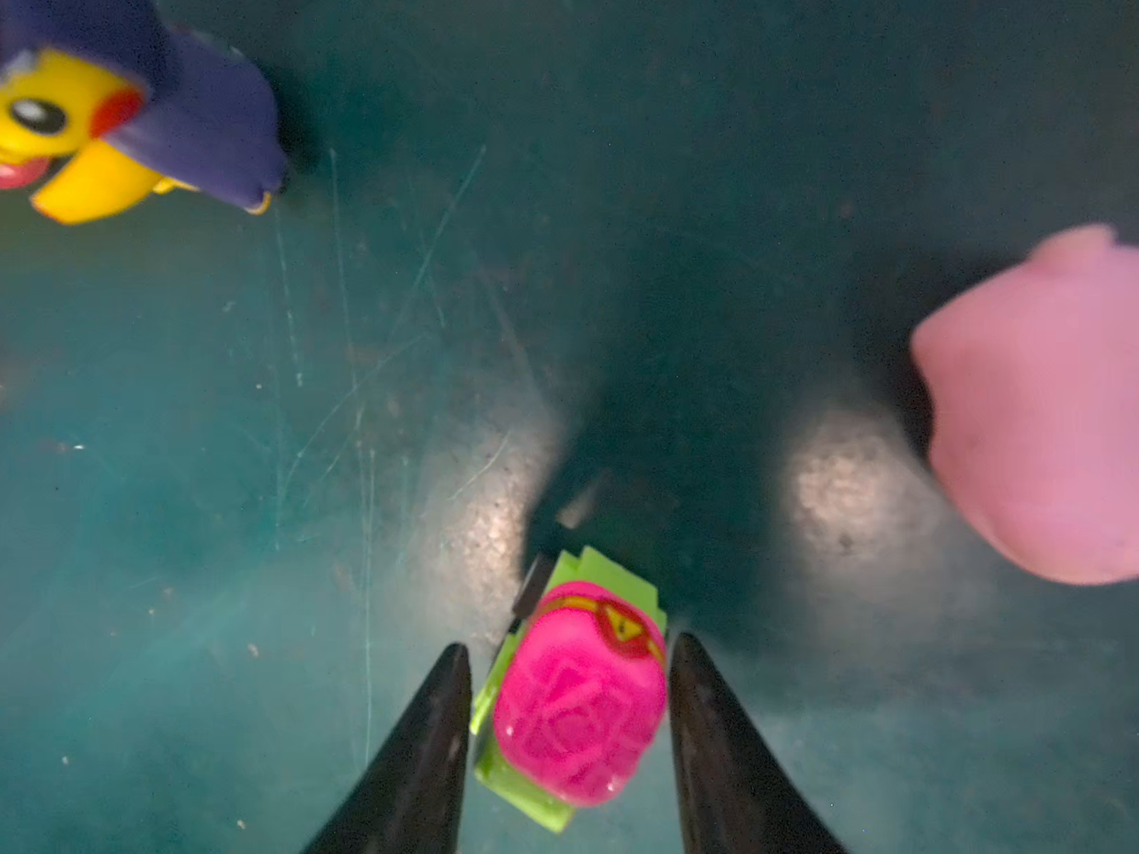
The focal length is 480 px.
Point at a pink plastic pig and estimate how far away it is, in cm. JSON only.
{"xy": [1078, 363], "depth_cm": 5.8}
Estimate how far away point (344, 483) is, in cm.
11.8
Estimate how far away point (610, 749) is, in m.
0.073
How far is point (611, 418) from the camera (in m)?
0.099
